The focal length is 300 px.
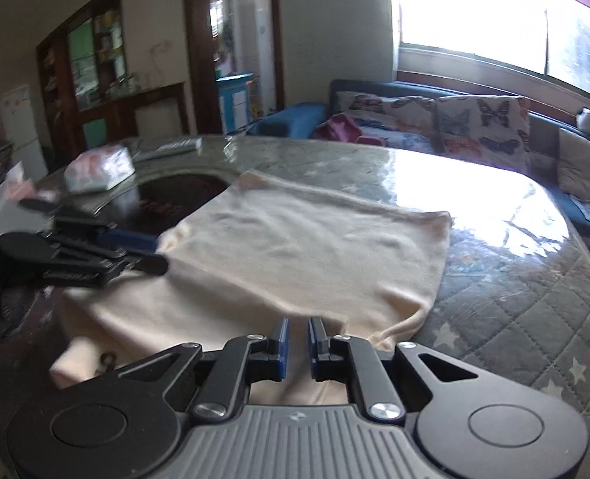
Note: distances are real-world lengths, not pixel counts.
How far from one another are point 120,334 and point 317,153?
0.442 metres

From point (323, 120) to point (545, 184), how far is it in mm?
1398

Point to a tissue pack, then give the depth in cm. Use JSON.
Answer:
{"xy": [98, 169], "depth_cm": 43.5}

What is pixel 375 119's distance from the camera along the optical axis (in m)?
1.592

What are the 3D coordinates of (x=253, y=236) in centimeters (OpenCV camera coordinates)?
(-4.1, -0.3, 29.6)

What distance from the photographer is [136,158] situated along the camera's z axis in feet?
1.921

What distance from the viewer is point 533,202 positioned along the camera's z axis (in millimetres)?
360

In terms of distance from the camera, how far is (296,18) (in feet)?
5.387

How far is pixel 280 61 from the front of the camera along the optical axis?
1861 mm

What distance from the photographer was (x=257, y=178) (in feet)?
1.331

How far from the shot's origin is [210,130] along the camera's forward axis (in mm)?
2521

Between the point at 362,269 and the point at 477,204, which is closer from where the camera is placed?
the point at 362,269

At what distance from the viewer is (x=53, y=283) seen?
14.3cm

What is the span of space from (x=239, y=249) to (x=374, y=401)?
9.18 inches

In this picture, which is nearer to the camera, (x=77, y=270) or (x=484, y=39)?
(x=77, y=270)

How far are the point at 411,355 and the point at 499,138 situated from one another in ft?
5.991

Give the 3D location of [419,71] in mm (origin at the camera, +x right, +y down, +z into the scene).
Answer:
(1028, -1416, 2042)
